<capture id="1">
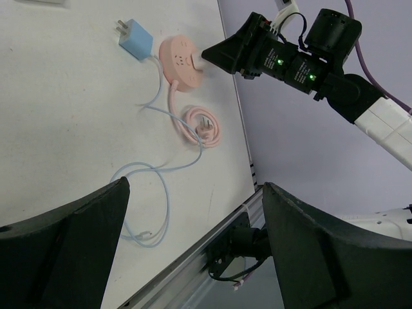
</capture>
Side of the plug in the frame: left.
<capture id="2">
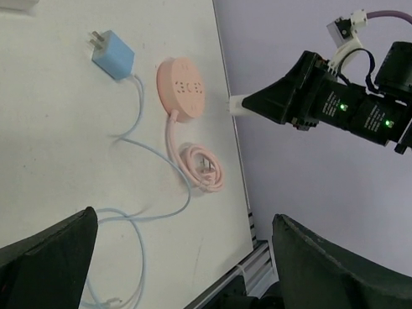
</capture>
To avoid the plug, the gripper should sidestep right.
